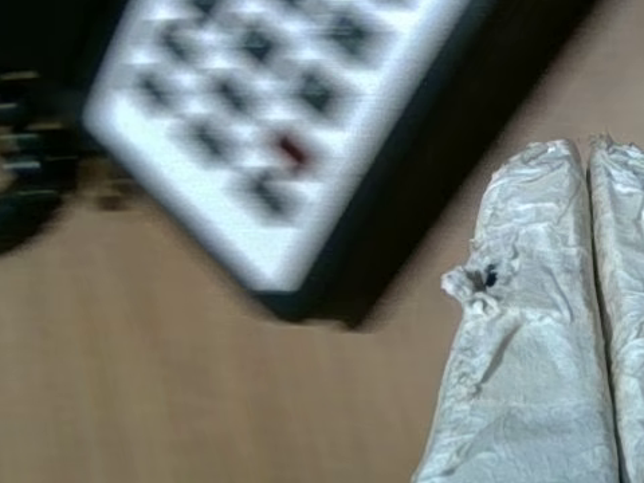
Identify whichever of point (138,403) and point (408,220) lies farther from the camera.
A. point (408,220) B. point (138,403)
B
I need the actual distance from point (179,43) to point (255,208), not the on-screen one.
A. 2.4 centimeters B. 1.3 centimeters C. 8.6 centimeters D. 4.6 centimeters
D
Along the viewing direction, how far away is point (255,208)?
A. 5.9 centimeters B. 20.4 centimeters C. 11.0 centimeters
B
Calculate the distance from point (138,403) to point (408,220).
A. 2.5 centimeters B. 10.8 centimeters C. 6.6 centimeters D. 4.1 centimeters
B
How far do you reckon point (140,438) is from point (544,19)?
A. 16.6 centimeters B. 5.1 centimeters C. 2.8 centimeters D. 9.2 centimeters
A
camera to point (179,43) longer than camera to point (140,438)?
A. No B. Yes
A
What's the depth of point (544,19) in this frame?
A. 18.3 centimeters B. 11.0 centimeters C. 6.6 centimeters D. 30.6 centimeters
A
